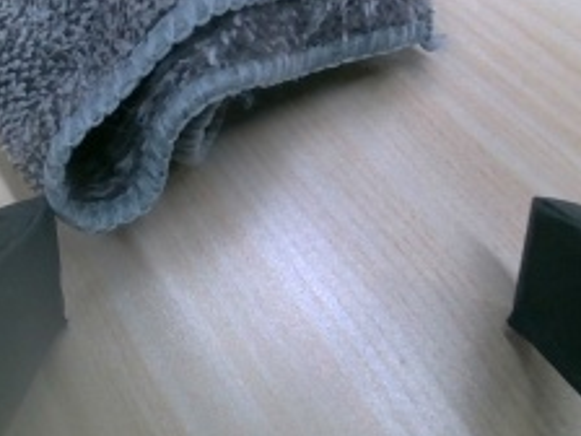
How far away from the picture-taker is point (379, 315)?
4.16 inches

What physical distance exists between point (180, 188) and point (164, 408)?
0.043m

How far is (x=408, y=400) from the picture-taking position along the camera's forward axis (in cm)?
9.9

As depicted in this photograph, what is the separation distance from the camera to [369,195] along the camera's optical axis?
11.6 centimetres

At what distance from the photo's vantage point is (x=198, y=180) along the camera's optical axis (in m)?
0.115

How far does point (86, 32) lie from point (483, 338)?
90 millimetres

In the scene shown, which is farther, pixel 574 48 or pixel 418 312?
pixel 574 48

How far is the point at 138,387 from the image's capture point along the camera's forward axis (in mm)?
97

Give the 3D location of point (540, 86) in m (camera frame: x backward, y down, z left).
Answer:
(-0.132, -0.030, -0.056)

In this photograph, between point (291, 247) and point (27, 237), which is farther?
point (291, 247)

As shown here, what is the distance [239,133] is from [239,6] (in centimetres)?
3.5

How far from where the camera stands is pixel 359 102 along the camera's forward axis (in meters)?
0.127

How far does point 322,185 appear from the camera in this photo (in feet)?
0.384

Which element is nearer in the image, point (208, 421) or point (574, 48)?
point (208, 421)

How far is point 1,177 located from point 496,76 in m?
0.111

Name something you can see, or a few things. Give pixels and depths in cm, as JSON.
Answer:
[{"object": "towel", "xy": [143, 1], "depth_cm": 8.8}]

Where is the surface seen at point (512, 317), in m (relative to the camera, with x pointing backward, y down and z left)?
(-0.106, 0.018, -0.039)

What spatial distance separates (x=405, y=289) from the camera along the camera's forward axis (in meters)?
0.108
